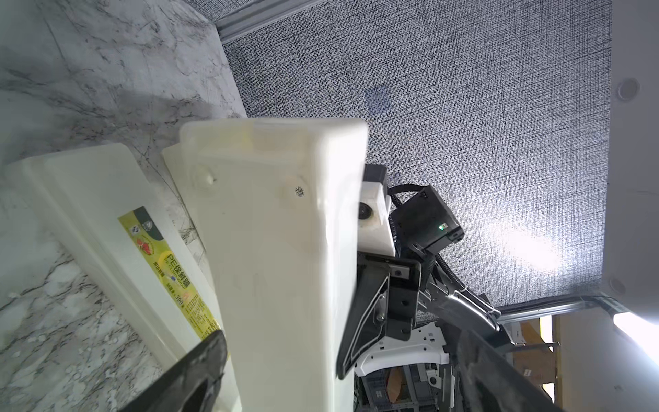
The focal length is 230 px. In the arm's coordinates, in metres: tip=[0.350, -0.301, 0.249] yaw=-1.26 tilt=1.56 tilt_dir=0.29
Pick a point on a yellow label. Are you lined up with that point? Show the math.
Yellow label: at (140, 228)
Going straight down, the gripper lands: left of the image
Gap right in the image: about -0.020 m (measured parallel to the ground, though from here the point appears right of the landing spot)
Gap up in the image: about 0.158 m
Image right, in the arm's axes = (cos(yaw), sin(yaw)) = (cos(-1.26), sin(-1.26)) = (0.306, -0.952)
Image up, in the arm's axes = (-sin(yaw), cos(yaw)) = (0.952, 0.306)
Move = gap right * image right + gap up * image up = -0.020 * (0.306, -0.952) + 0.158 * (0.952, 0.306) = (0.144, 0.067) m
Target = tip + move = (0.350, -0.301) + (0.144, 0.067) = (0.494, -0.234) m
Length of the move = sqrt(0.144^2 + 0.067^2) = 0.159 m
Lined up (within 0.02 m)? 0.159 >= 0.02, so no
